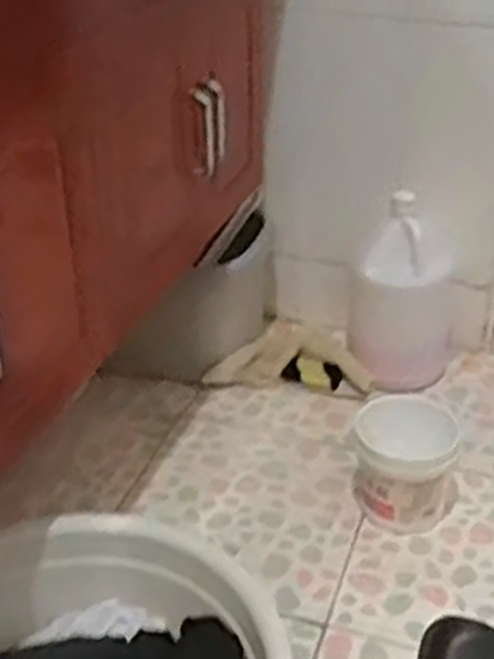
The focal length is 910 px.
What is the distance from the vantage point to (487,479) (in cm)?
118.5

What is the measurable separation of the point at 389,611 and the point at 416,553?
0.102 metres

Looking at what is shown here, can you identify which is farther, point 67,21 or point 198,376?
point 198,376

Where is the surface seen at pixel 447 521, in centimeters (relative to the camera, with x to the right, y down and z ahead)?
(24.7, 23.4, 112.8)

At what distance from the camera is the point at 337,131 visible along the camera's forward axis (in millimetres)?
1357

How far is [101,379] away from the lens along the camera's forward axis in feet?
4.494

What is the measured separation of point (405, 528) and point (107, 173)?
653mm

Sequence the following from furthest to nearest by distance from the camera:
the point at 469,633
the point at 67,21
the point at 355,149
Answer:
1. the point at 355,149
2. the point at 67,21
3. the point at 469,633

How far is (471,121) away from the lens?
131.2 centimetres

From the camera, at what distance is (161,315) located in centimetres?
141.4

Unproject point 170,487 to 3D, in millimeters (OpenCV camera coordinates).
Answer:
(-100, 207, 1218)

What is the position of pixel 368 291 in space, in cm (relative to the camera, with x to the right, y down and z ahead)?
(19.0, -6.1, 141.4)

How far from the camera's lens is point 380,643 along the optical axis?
0.981 metres

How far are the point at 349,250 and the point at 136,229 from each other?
329 millimetres

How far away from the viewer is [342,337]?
1469mm

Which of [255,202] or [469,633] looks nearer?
[469,633]

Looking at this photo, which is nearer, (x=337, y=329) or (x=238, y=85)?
(x=238, y=85)

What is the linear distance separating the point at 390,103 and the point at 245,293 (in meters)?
0.376

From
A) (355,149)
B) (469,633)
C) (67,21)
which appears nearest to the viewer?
(469,633)

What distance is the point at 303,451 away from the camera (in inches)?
49.08

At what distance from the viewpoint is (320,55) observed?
4.274 ft

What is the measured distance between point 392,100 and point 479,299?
0.331 m

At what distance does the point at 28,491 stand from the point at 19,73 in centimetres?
56.0
